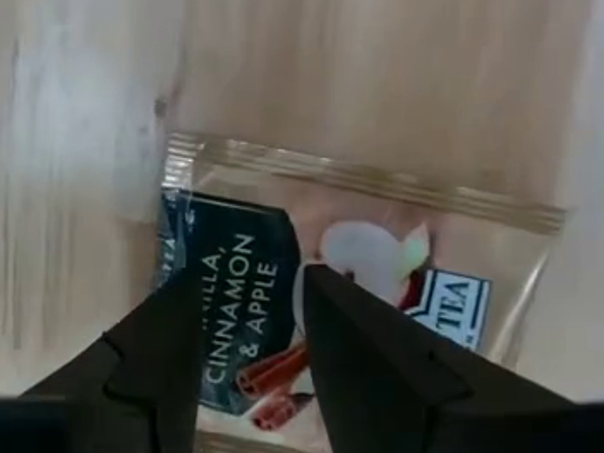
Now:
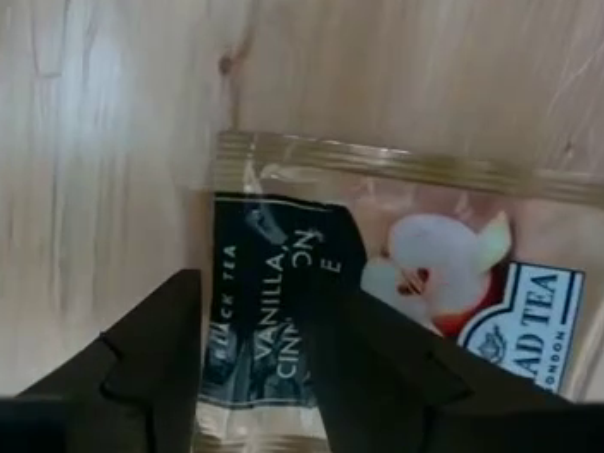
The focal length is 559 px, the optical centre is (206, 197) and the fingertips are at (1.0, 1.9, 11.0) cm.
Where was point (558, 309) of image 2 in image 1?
[468, 314]
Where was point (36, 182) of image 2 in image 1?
out of view
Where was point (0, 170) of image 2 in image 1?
out of view
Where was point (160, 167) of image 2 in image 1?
[103, 200]
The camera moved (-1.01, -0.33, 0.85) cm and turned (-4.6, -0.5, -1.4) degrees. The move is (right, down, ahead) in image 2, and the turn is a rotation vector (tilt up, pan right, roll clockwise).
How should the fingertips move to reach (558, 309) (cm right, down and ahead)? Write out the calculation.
Match in image 1: (468, 314)
Lens distortion: small
Corrected for the turn = (468, 314) rotated by (4.6, 0.5, 1.4) degrees = (468, 275)
Shift in x = 468 - 558 = -90 px
Pixels from centre = 468 - 206 = 262 px
Depth = (focal length * move right - pixels from centre * move ahead) / shift = (559 * (-1.01) - 262 * 0.85) / (-90) = (-564.59 - 222.7) / (-90) = -787.29 / (-90) = 8.7 cm
Right of the camera = (x - centre x) * depth / focal length = (558 - 206) * 8.7 / 559 = 5.5 cm
Down from the camera = (y - centre y) * depth / focal length = (309 - 197) * 8.7 / 559 = 1.7 cm
From the fingertips = (right, down, depth) - fingertips = (5.5, 1.7, 8.7) - (1.0, 1.9, 11.0) = (4.5, -0.2, -2.3) cm
Would closing now pinch that exact spot? maybe
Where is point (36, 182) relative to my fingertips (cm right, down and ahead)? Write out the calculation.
Match in image 1: out of view, so can't triangulate
Estimated depth ~ 9.1 cm
Right of the camera = (x - centre x) * depth / focal length = (36 - 206) * 9.1 / 559 = -2.8 cm
Down from the camera = (y - centre y) * depth / focal length = (182 - 197) * 9.1 / 559 = -0.2 cm
From the fingertips = (right, down, depth) - fingertips = (-2.8, -0.2, 9.1) - (1.0, 1.9, 11.0) = (-3.8, -2.1, -1.9) cm
Would closing now pinch that exact spot? no
